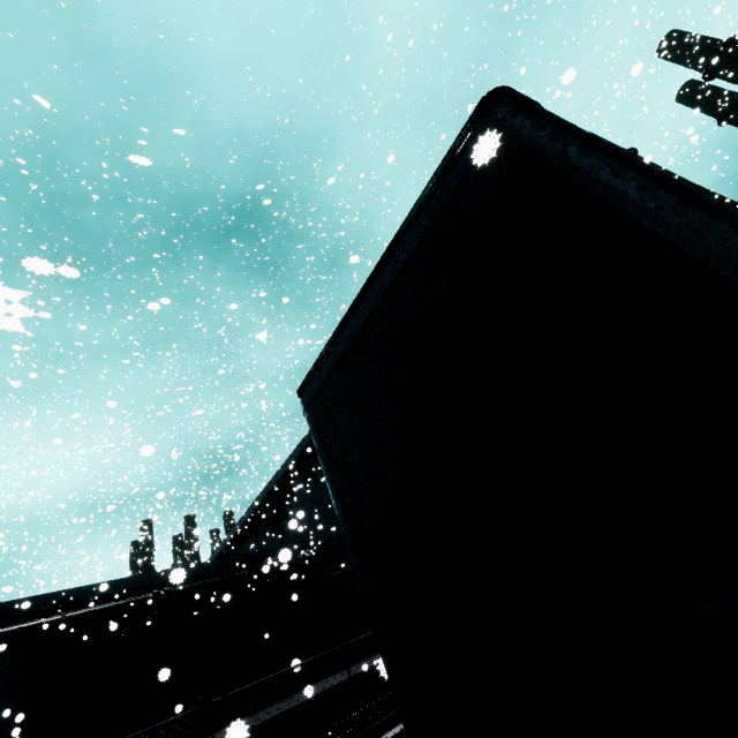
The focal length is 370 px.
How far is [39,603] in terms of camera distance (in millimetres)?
19984

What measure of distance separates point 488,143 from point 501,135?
4.3 inches

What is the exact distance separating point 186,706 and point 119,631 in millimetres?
10405

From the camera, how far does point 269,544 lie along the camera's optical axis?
106 ft

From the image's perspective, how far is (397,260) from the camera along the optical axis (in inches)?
94.2

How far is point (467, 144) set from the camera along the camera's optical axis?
202 cm

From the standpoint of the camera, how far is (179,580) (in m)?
4.22

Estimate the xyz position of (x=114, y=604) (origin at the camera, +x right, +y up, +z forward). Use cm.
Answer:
(-1459, -1353, 2117)

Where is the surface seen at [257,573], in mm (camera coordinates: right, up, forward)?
(-7963, -14647, 26406)

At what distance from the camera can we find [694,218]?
1.23 m

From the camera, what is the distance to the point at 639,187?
137cm

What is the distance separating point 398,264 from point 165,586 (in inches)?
1165

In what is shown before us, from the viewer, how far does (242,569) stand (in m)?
27.3

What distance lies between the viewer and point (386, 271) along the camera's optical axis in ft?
8.09

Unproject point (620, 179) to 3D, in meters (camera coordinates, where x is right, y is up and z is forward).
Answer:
(0.97, 0.73, 1.42)
